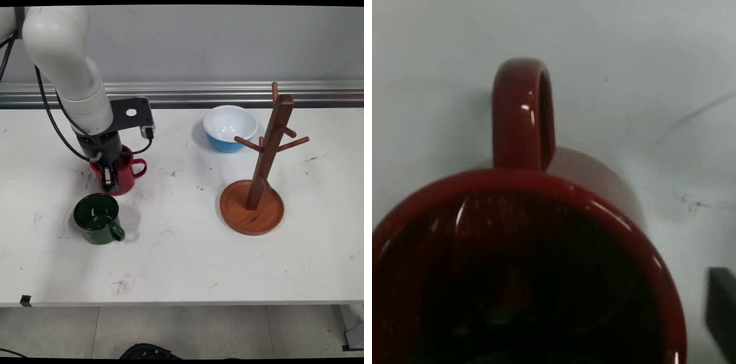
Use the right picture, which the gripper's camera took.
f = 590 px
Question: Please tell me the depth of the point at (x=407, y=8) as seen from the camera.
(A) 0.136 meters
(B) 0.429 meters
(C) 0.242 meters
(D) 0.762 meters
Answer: C

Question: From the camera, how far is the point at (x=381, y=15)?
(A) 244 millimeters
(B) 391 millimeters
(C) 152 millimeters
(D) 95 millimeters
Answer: A

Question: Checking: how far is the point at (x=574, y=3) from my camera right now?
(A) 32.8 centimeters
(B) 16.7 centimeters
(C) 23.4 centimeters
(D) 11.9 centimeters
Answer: C

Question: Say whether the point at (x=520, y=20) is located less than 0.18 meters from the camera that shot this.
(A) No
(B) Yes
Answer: A

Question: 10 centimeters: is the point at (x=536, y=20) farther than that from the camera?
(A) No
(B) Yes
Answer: B

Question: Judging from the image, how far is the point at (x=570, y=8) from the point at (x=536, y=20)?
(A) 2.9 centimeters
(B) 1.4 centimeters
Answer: B

